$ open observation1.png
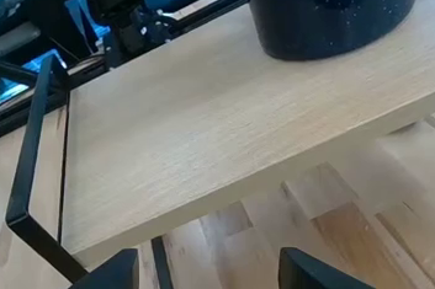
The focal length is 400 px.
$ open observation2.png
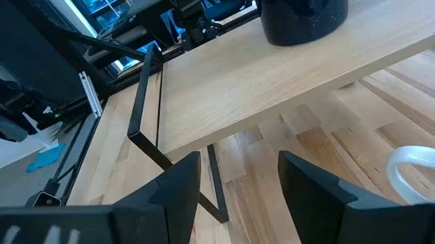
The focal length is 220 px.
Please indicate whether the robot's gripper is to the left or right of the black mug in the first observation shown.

Left

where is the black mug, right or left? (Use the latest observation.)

Right

